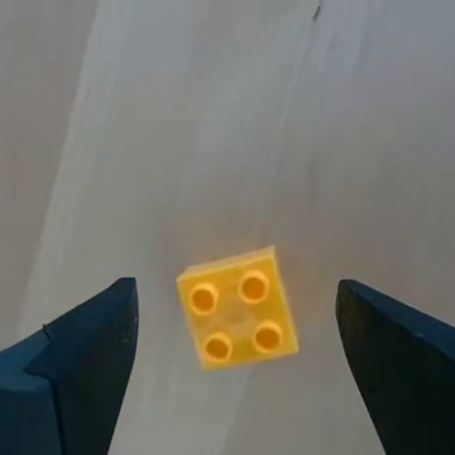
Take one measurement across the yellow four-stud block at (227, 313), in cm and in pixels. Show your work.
True span ≈ 3.2 cm
Opposite edges: (188, 323), (287, 298)
Span in pixels = sqrt((287 - 188)^2 + (323 - 298)^2) = 102 px
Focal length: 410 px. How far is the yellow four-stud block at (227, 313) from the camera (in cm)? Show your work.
Depth = focal length * true span / span in pixels = 410 * 3.2 / 102 = 12.9 cm
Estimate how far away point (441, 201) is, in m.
0.129
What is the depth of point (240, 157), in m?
0.140
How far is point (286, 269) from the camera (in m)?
0.142
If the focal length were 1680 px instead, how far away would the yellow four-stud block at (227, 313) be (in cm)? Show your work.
Depth = focal length * true span / span in pixels = 1680 * 3.2 / 102 = 52.7 cm
